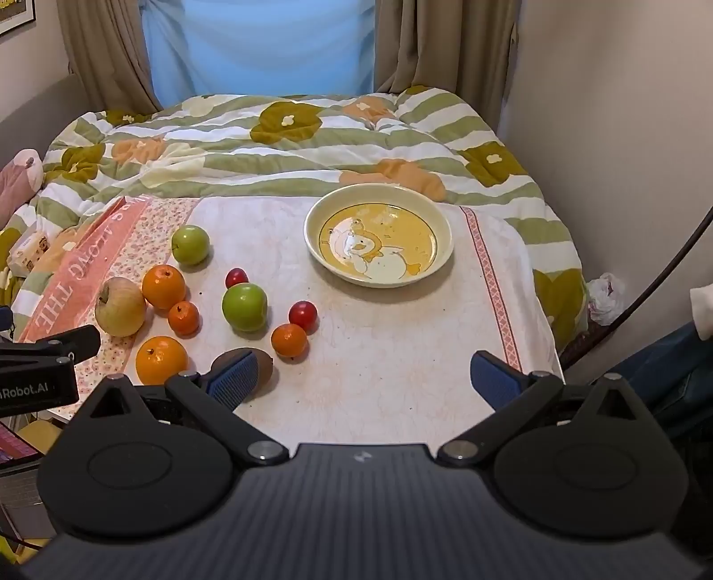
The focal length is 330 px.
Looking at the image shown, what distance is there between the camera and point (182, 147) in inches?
38.08

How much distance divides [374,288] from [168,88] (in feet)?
5.512

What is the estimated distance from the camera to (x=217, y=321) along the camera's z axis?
1.201 ft

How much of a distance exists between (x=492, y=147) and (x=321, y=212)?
79.6cm

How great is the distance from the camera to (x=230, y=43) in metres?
1.214

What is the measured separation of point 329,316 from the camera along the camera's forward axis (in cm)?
38.0

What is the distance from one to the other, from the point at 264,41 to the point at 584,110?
4.506ft

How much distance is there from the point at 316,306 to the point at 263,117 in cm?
94.1

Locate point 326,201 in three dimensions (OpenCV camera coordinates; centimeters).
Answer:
(-5.0, -10.4, 47.2)

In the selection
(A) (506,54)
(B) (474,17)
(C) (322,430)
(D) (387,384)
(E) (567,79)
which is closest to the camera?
(C) (322,430)

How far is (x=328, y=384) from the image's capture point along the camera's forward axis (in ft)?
1.066

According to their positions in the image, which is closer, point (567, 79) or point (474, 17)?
point (567, 79)

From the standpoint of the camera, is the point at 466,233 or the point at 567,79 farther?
the point at 567,79

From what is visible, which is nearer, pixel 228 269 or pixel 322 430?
pixel 322 430

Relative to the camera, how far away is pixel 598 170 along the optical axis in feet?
2.632

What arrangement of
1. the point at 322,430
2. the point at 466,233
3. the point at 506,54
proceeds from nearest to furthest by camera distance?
the point at 322,430 → the point at 466,233 → the point at 506,54

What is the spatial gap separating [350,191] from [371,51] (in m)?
1.277

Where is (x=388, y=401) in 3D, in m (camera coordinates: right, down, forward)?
(0.028, 0.127, 0.315)

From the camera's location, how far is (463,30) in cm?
108.9

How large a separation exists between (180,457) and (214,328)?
34.1 cm

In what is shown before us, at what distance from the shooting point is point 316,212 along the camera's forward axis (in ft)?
1.494

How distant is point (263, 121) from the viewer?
3.433 feet

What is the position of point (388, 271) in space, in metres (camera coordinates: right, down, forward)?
(0.034, -0.004, 0.421)
